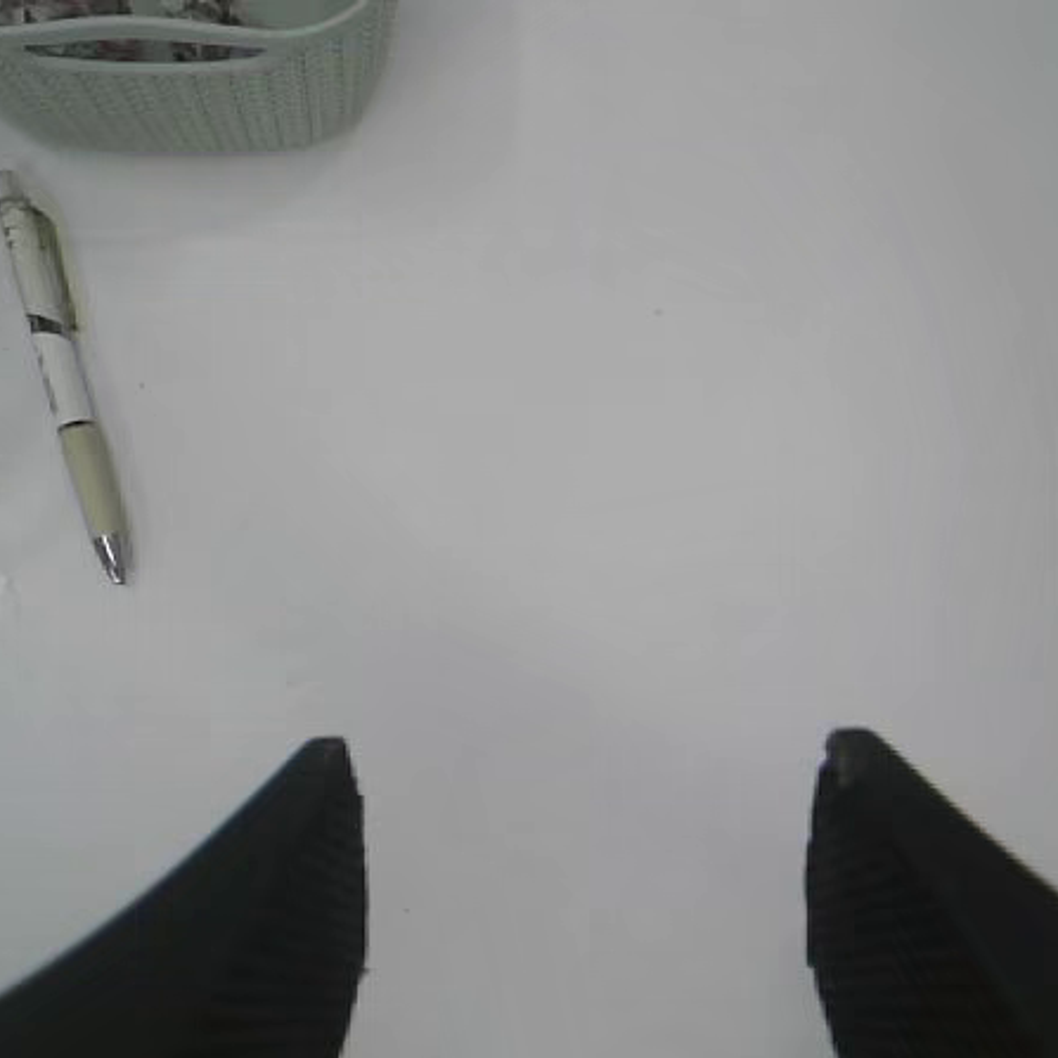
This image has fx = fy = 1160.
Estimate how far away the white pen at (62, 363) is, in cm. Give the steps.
True size ≈ 14.9 cm
Endpoints: (15, 176), (117, 582)
Size in pixels = √((117 - 15)² + (582 - 176)²) = 419 px
Distance from the camera = focal length · true size / size in pixels = 1160 · 14.9 / 419 = 41.3 cm
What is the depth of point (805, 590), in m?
0.423
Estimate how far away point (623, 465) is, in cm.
42.2
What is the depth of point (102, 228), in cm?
41.2
